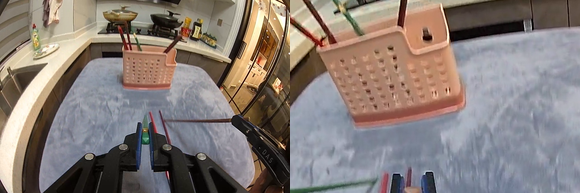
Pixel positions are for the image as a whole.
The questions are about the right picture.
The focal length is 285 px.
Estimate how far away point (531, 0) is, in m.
0.74
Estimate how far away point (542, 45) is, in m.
0.50
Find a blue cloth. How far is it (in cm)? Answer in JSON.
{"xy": [573, 172], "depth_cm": 26.6}
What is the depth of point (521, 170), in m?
0.29
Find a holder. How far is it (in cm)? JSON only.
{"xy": [394, 76], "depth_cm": 39.0}
